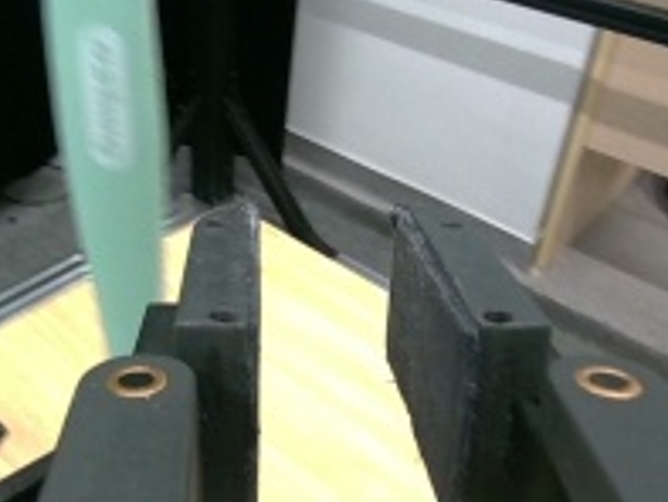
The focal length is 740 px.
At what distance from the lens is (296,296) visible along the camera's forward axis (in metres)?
0.669

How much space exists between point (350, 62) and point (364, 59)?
4.6 cm

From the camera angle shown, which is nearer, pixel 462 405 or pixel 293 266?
pixel 462 405

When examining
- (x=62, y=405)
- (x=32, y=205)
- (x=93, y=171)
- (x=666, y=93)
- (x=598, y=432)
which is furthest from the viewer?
(x=32, y=205)

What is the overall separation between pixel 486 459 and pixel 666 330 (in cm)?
167.6

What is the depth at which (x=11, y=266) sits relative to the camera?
1575mm

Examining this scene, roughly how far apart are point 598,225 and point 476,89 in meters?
0.544

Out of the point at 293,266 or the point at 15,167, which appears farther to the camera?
the point at 15,167

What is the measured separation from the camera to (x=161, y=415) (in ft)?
0.208

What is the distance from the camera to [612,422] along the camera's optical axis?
65mm

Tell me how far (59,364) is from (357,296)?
265 millimetres

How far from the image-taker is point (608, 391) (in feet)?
0.228

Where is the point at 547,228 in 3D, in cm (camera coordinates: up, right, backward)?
(5.0, 46.1, -166.3)

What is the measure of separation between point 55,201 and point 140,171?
174.7 centimetres

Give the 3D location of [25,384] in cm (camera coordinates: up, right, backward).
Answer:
(-10.4, -24.0, -55.7)

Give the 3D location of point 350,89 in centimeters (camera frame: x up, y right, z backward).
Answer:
(40.1, 3.8, -182.7)

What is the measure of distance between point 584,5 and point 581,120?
18.36 inches

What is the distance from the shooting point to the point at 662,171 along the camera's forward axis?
1.471 metres

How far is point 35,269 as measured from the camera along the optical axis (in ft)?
5.184

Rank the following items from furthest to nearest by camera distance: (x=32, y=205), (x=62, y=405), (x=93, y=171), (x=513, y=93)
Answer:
1. (x=32, y=205)
2. (x=513, y=93)
3. (x=62, y=405)
4. (x=93, y=171)

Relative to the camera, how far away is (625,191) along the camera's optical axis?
2043 millimetres

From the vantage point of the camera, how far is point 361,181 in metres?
1.920

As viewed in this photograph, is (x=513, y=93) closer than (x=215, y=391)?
No
